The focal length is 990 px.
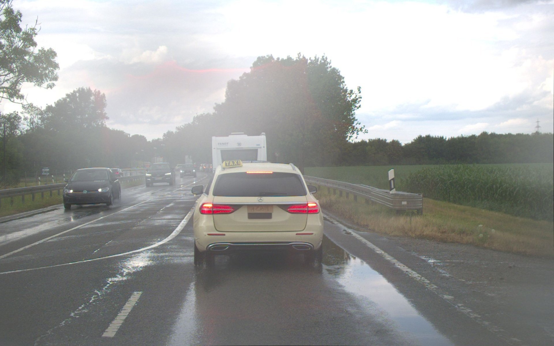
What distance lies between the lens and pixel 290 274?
13.1 metres

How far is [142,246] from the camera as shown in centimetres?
1753

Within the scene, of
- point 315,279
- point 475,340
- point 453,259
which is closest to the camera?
point 475,340

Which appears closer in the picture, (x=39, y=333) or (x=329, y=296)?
(x=39, y=333)

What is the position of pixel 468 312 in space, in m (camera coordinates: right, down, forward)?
(1.90, 1.40, 9.76)

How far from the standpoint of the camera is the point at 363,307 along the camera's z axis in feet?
33.2

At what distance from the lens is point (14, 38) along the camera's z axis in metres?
48.1

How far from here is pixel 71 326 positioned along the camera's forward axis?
9006mm

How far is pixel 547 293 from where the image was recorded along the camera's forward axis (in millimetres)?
11402

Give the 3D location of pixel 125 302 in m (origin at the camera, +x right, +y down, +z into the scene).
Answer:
(-1.61, 1.41, 10.60)

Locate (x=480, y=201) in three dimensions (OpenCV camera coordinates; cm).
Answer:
(900, 140, 4332)

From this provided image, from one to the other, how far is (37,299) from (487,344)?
527 centimetres

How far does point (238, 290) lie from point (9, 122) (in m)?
50.4

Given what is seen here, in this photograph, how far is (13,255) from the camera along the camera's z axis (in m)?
16.5

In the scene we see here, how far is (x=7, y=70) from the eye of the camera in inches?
2025

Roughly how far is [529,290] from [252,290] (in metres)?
3.32

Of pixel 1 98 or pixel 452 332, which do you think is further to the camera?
pixel 1 98

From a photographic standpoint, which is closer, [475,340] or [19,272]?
[475,340]

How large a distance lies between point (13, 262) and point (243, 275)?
4304 mm

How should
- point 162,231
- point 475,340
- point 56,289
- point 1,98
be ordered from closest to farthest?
point 475,340
point 56,289
point 162,231
point 1,98

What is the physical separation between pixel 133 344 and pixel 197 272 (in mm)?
5262

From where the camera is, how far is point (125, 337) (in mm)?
8409

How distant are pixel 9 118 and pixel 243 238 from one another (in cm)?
4911
